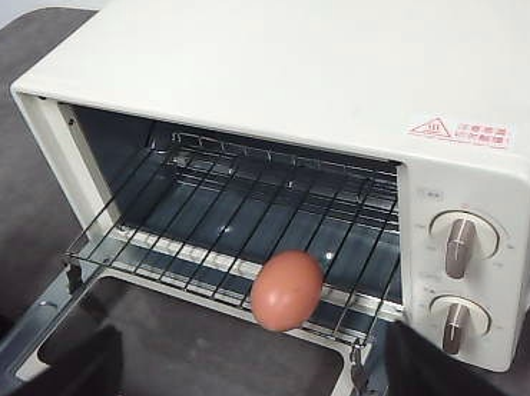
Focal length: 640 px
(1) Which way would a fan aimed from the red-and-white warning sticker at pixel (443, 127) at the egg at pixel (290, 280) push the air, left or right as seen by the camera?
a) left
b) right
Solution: a)
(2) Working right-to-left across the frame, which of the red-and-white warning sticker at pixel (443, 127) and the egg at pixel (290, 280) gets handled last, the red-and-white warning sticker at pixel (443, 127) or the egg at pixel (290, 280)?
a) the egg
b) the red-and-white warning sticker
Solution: a)
